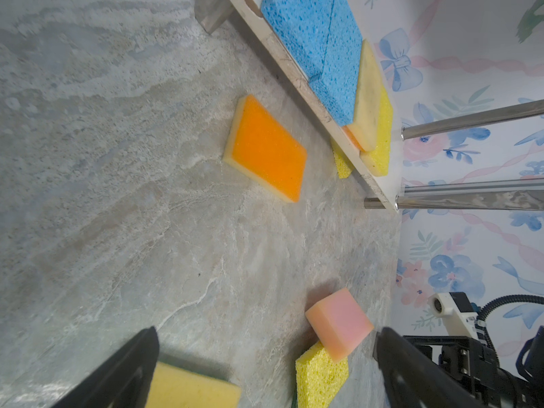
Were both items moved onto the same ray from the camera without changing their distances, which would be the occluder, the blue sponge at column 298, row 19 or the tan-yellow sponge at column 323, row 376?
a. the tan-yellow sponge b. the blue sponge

b.

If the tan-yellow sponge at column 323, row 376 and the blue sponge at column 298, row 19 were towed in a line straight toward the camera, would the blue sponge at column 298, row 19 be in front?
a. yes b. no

a.

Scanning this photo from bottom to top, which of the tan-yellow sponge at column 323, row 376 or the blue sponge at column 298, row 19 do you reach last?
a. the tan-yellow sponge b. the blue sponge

b.

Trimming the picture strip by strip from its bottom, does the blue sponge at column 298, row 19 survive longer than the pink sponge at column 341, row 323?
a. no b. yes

b.

